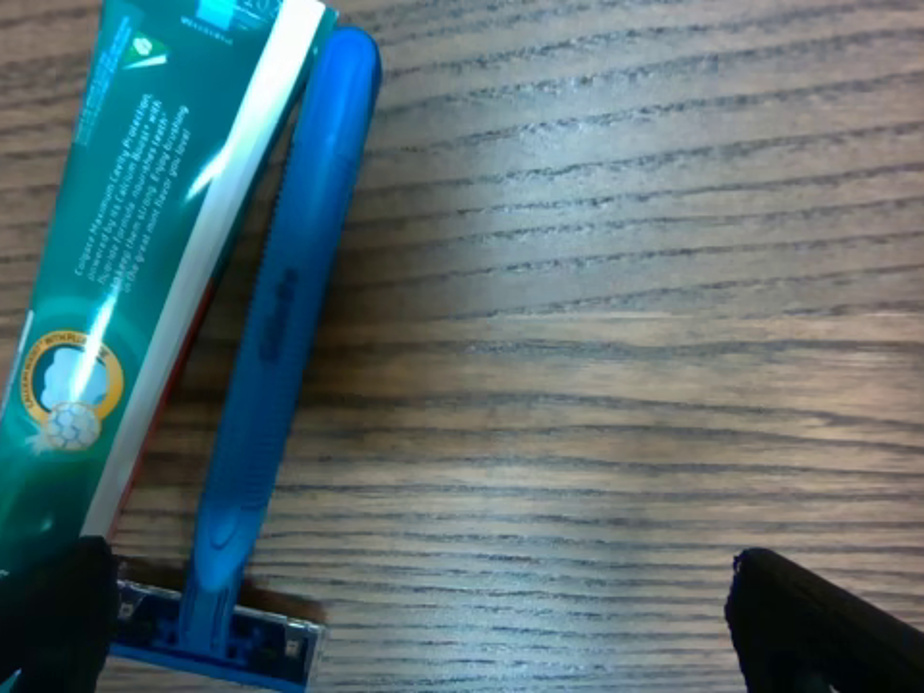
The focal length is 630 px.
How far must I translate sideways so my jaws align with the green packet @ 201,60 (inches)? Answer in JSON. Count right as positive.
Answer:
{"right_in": -1.3}
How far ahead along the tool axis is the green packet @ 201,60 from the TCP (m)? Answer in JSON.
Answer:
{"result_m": 0.033}
